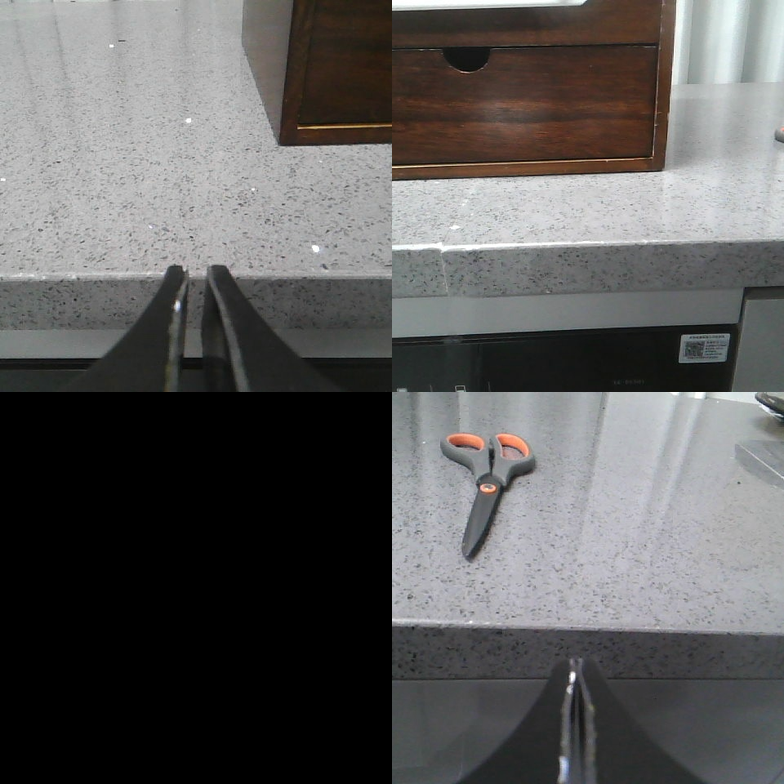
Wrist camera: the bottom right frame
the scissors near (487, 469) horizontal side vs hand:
Left.
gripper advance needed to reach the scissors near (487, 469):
223 millimeters.
